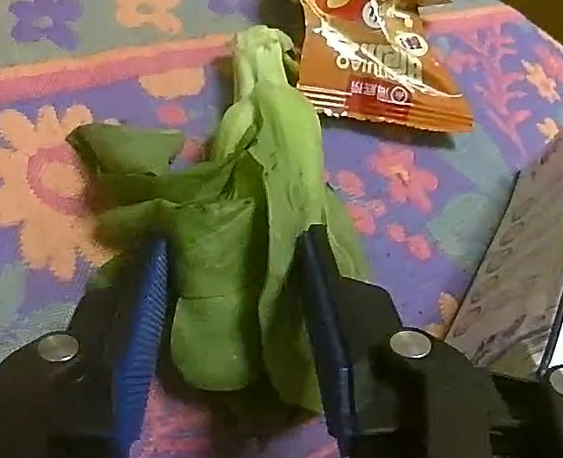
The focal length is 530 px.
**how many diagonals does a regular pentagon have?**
a regular pentagon has five diagonals.

**In terms of distance to the camera, which is greater: the spot at pixel [370, 414] or the spot at pixel [136, 134]? Answer in a sentence.**
I think the spot at pixel [136, 134].

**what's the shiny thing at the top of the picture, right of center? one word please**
packet

**From the camera's point of view, how much farther is the spot at pixel [107, 21] than the spot at pixel [495, 415]? Answer in a sentence.**
That's about 0.094 m.

**distance camera the greens located at [238, 233]
Tell me briefly.**
Approximately 0.120 m.

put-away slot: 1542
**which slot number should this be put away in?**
slot 1542

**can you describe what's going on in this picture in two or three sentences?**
a leafy green vegetable with a pale stem is lying on a colorful floral cloth, with black and blue gripper jaws reaching in around it. an orange packet sits near the top, and part of a grayish patterned object shows at the right edge.

